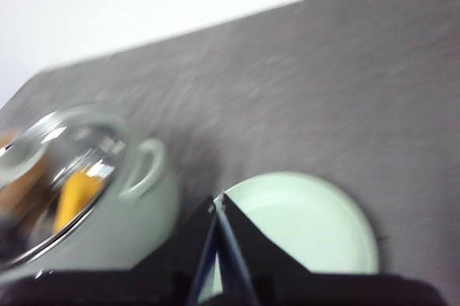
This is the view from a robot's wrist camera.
Were the photo reflected across its vertical midline, where would the plate located at (305, 225) end up, right or left?
Left.
To bring the corn located at (76, 195) and the gripper together by moving only the gripper, which way should it go in the camera view: right or left?
Left.
